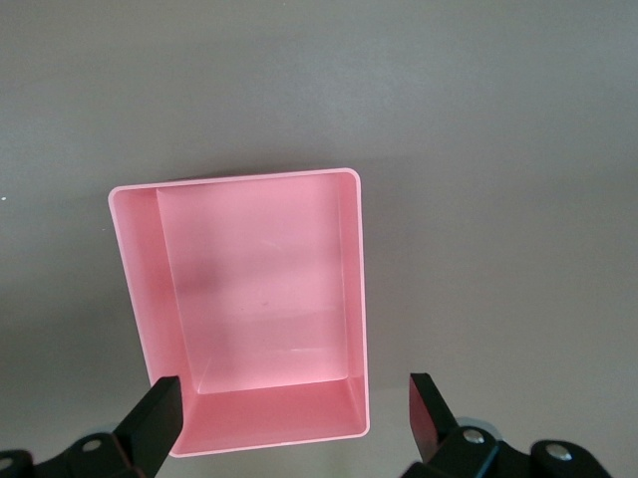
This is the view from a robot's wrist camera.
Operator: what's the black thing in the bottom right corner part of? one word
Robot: gripper
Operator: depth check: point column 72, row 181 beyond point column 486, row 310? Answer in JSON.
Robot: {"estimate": false}
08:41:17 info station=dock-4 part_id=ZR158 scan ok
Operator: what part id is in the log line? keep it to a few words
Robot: ZR158
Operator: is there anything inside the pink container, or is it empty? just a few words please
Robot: it's empty
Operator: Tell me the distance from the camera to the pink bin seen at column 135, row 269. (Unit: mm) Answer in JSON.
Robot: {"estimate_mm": 403}
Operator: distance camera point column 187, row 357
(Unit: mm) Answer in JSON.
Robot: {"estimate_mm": 528}
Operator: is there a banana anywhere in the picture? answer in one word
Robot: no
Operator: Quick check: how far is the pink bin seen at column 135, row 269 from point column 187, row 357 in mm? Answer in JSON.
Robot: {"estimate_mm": 181}
